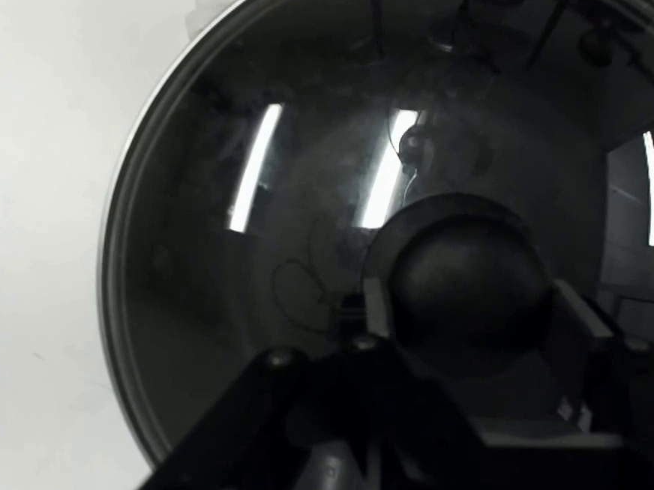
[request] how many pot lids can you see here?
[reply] there's just one lid.
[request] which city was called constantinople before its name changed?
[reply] istanbul
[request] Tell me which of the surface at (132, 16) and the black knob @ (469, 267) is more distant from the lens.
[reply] The surface at (132, 16).
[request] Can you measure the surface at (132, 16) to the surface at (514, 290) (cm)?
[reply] About 28.1 cm.
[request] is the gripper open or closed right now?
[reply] it's open
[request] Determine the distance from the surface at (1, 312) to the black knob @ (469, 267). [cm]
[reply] About 29.5 cm.
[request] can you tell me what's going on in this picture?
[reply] a gripper is over a dark, shiny round lid on a white surface, with its fingers on either side of the black knob and bright strips of light reflecting off the lid.
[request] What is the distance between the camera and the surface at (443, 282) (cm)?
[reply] About 15.3 cm.
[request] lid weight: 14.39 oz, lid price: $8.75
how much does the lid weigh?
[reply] 14.39 oz
